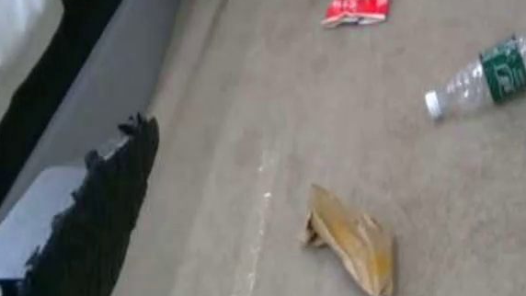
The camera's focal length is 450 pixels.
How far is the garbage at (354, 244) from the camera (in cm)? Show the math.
Physical size ≈ 14.9 cm
Edges: (309, 207), (393, 275)
Size in the image = √((393 − 309)² + (275 − 207)²) = 108 px
Distance from the camera = focal length × physical size / size in the image = 450 × 14.9 / 108 = 62.1 cm
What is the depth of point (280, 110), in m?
0.942
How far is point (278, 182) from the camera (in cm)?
82.0
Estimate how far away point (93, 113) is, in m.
1.096
